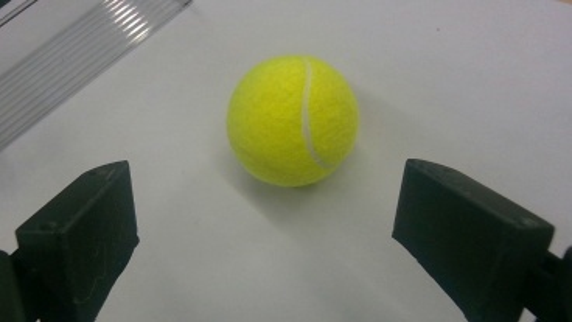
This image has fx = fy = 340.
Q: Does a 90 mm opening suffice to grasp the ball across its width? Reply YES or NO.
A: YES
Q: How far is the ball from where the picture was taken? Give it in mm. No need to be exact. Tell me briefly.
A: Depth: 148 mm.
